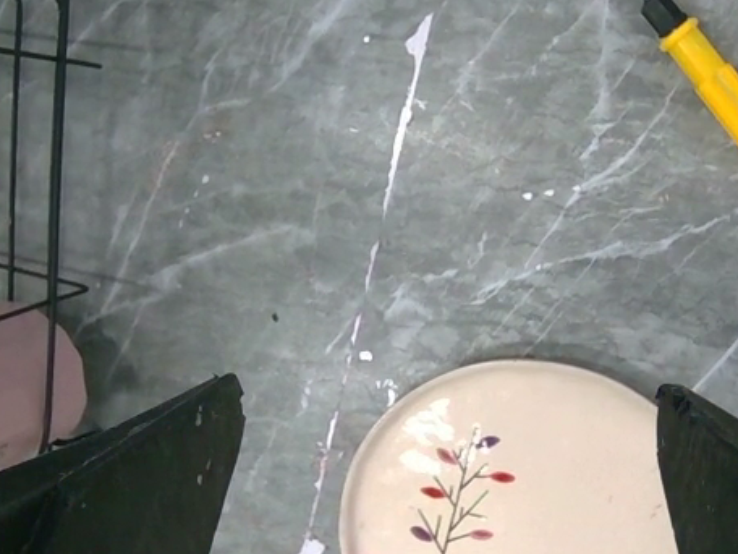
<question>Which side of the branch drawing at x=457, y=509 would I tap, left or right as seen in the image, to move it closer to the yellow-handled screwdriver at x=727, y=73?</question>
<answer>left</answer>
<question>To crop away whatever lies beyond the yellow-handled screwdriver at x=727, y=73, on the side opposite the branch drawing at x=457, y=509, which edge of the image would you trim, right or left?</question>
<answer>right</answer>
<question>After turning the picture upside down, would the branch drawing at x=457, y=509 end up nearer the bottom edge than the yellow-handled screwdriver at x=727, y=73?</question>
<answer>no</answer>
